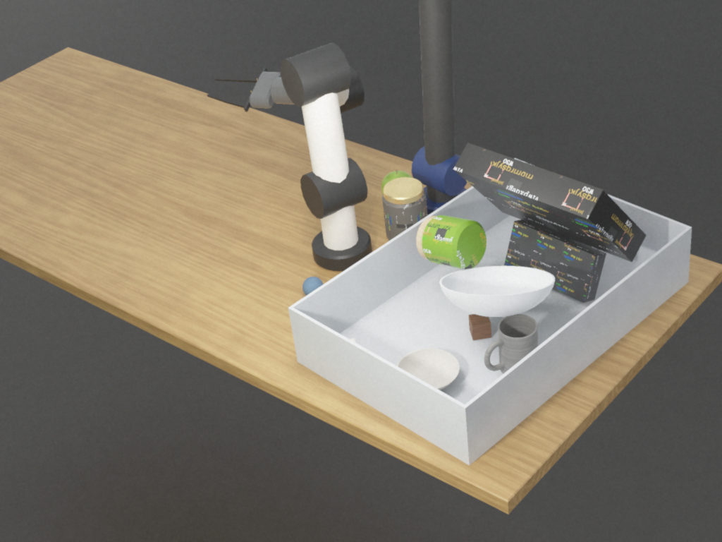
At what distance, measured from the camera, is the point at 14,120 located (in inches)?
120.26

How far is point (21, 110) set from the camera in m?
3.094

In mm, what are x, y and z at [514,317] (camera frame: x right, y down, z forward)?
(257, 77, 2104)

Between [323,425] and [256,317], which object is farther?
[323,425]

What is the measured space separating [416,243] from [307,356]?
0.287m

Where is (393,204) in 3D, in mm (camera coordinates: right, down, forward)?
(61, -128, 2403)

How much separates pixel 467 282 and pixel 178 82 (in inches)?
112.00

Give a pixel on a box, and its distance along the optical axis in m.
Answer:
(557, 259), 2.253 m

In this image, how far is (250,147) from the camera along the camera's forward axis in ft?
9.287

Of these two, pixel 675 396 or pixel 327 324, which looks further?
pixel 675 396

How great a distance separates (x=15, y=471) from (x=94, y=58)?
1.080 meters

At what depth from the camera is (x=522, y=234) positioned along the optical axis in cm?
229.9

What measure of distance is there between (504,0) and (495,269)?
3104 mm

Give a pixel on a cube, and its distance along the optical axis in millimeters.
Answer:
(479,327), 2178 millimeters

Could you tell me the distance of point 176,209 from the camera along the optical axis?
264.9cm

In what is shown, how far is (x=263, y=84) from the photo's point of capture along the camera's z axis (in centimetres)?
267.8

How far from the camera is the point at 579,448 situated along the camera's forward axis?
3.003m

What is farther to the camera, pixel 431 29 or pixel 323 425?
pixel 323 425

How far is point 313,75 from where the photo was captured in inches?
86.07
